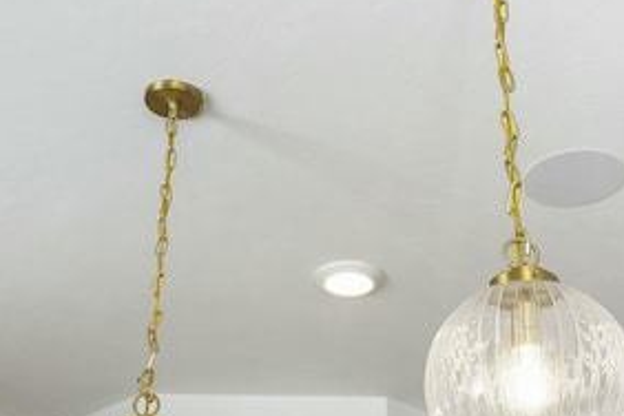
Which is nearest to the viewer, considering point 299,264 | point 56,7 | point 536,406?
point 536,406

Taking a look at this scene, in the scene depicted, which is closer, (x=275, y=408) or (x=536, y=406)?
(x=536, y=406)

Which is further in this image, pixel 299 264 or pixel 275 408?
pixel 275 408

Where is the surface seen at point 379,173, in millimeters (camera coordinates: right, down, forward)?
(150, -74, 2143)

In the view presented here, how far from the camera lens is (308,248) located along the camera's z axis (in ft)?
8.03

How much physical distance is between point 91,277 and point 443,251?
3.07 ft

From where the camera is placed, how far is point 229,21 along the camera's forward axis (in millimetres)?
1725

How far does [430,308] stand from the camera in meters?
2.72

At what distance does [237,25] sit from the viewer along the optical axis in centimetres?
173

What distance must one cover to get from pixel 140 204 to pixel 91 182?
0.13 m

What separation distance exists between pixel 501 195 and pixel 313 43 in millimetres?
664

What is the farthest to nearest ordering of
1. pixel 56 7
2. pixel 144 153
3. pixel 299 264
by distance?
pixel 299 264 > pixel 144 153 > pixel 56 7

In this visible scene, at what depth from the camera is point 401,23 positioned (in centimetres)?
172

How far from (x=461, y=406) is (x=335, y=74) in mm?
888

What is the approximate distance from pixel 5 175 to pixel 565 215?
50.4 inches

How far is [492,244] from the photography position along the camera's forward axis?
2.40 m

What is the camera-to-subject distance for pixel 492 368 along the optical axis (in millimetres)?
1091

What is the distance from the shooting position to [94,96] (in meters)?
1.93

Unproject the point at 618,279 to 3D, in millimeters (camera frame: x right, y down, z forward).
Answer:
(816, 191, 2542)

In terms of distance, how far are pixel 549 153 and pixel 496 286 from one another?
946mm

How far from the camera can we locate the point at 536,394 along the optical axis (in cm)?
106

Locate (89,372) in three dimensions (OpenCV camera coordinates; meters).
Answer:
(-0.73, 0.55, 3.20)

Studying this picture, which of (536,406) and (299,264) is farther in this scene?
(299,264)
